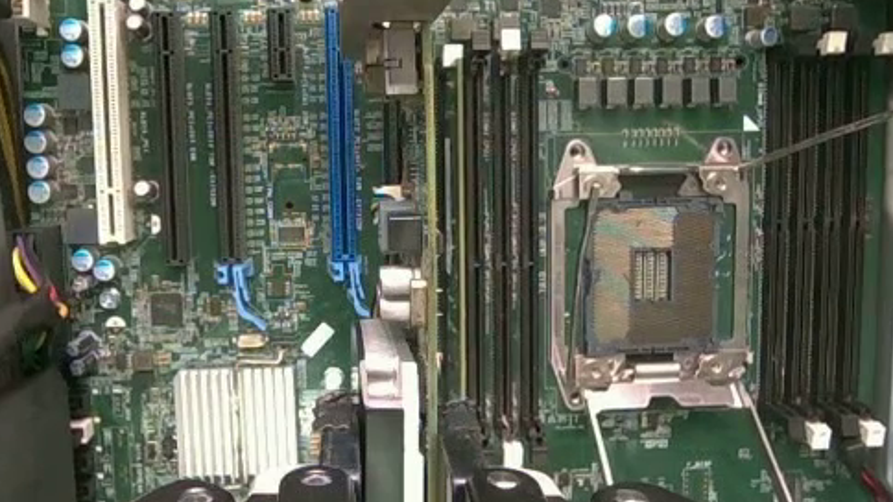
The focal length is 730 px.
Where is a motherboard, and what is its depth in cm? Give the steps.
Pixel: (535, 192)
Opposite edges: (33, 210), (876, 201)
Span in pixels = √((876 - 33)² + (210 - 201)²) = 843 px
Real span ≈ 31.6 cm
Distance from the camera = focal length · real span / span in pixels = 730 · 31.6 / 843 = 27.4 cm
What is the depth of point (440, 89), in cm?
26.1
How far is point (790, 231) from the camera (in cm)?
27.3
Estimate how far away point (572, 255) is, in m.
0.271
